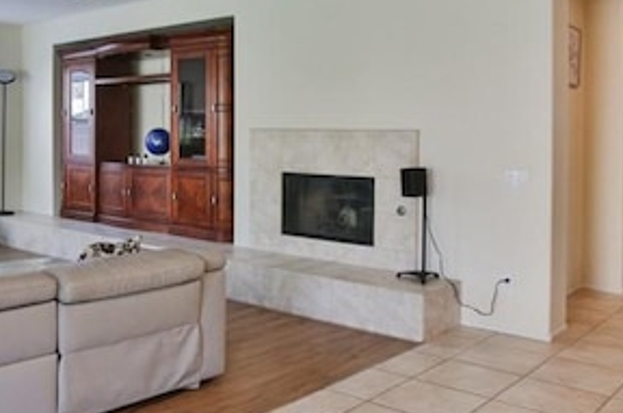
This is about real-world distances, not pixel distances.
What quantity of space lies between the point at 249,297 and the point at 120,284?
2645 millimetres

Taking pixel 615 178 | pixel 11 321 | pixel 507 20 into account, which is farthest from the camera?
pixel 615 178

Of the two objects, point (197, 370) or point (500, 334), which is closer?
point (197, 370)

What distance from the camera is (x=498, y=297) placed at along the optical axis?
17.3ft

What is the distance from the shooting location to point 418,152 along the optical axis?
556cm

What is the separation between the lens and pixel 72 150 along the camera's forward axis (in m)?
8.58

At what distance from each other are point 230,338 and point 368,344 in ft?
3.09

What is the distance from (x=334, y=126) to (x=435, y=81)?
3.28ft

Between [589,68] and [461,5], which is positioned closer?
[461,5]

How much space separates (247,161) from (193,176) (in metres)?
0.87

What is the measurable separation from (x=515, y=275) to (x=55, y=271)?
3189mm

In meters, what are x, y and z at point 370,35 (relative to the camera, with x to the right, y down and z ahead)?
(0.46, -1.37, 5.72)

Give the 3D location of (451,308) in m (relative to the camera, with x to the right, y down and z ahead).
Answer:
(0.97, 0.71, 5.34)

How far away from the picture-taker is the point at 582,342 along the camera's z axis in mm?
5084

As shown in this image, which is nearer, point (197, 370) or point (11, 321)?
point (11, 321)

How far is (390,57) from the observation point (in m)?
5.63

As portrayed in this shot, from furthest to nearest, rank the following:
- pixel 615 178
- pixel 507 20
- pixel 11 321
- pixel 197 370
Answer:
1. pixel 615 178
2. pixel 507 20
3. pixel 197 370
4. pixel 11 321

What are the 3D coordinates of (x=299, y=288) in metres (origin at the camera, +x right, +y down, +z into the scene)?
(-0.11, 0.63, 5.68)

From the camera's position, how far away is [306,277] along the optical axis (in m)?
5.63

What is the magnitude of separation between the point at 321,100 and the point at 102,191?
345 centimetres

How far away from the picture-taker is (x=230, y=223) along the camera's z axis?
7.01 m

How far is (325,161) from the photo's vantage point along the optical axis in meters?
6.10

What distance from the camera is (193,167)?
23.9ft
